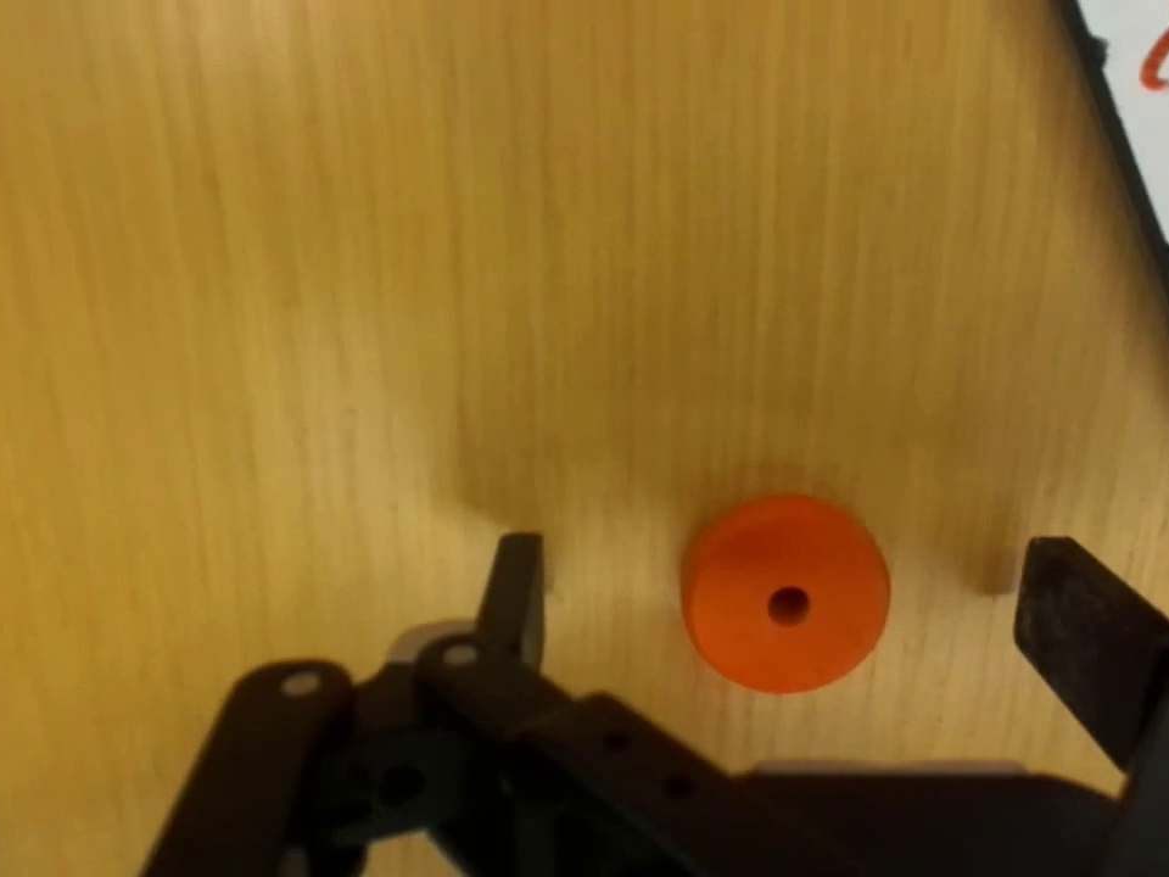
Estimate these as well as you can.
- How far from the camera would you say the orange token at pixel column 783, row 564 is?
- 15.6 cm.
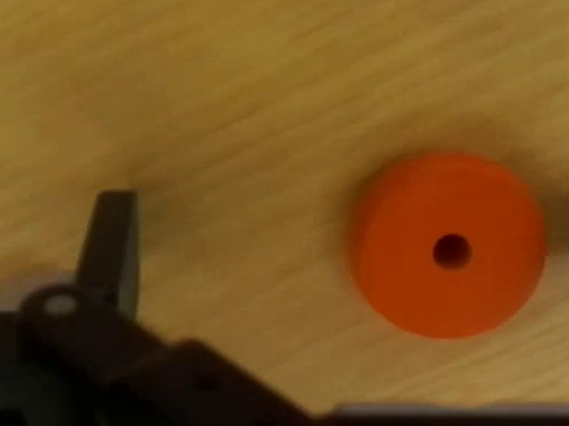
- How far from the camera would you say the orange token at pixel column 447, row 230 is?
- 15.5 cm.
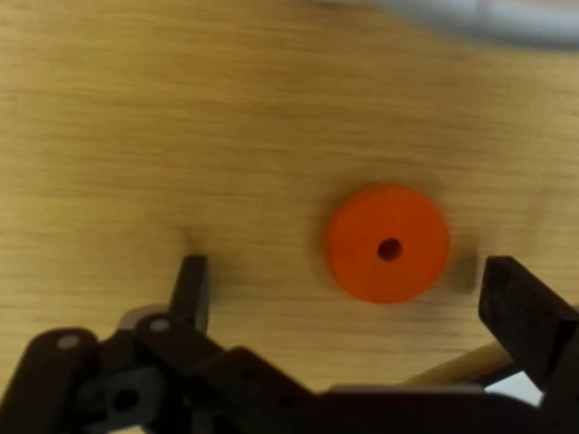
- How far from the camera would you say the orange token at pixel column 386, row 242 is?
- 15.2 cm.
